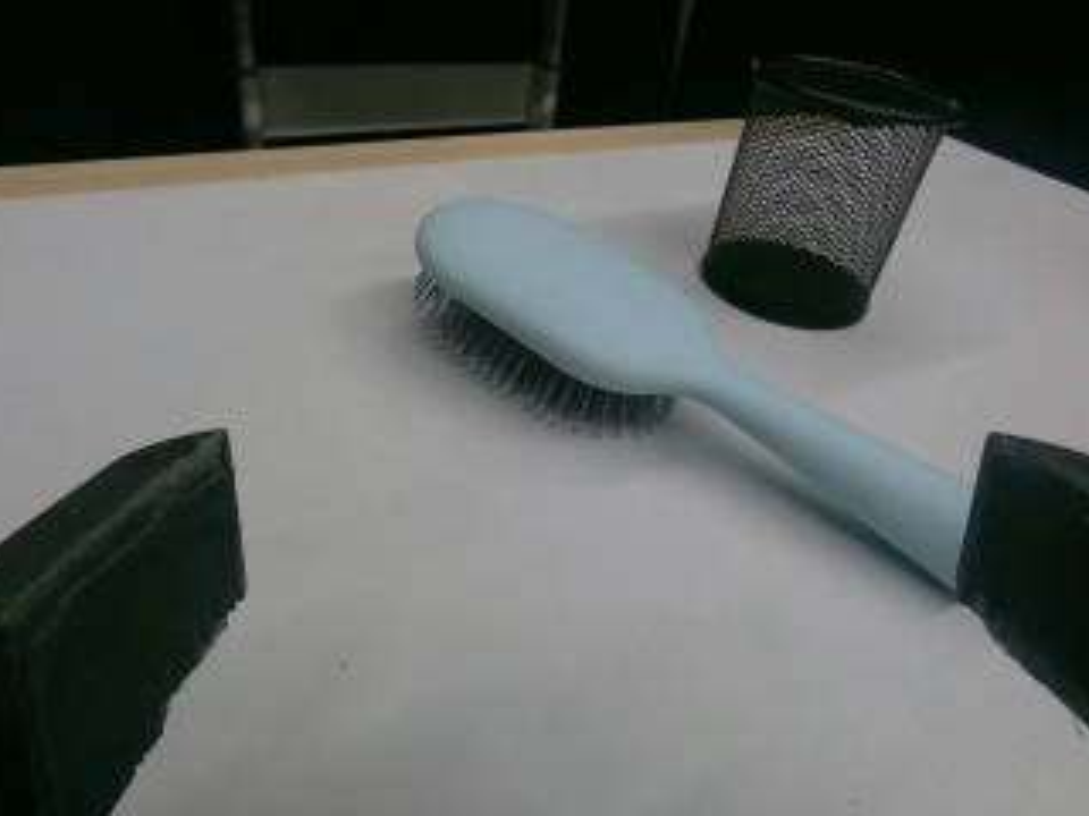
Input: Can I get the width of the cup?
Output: 3.0 inches
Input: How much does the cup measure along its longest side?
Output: 4.9 inches
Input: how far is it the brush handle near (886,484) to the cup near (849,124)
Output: 5.9 inches
